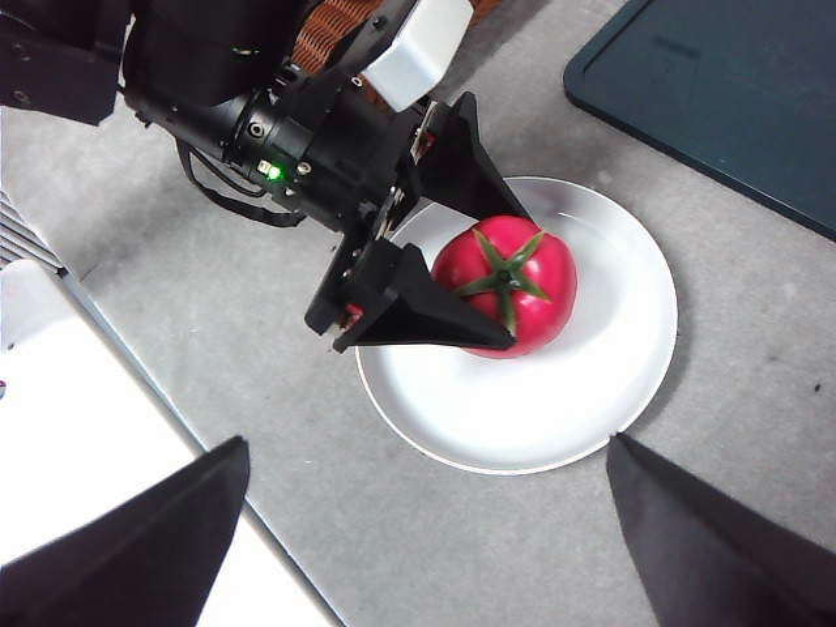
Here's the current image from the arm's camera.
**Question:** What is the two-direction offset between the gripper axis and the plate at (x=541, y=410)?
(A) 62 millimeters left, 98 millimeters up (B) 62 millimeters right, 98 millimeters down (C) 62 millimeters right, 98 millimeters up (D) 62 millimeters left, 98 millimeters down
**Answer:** B

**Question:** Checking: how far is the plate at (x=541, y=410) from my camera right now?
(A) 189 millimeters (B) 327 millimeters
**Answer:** B

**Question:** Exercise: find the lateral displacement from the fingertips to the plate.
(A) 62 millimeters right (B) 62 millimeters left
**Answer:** A

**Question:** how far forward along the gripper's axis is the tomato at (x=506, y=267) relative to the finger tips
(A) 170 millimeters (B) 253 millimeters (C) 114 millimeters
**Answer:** A

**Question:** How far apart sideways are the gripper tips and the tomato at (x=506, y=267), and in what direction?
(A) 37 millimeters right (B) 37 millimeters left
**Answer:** A

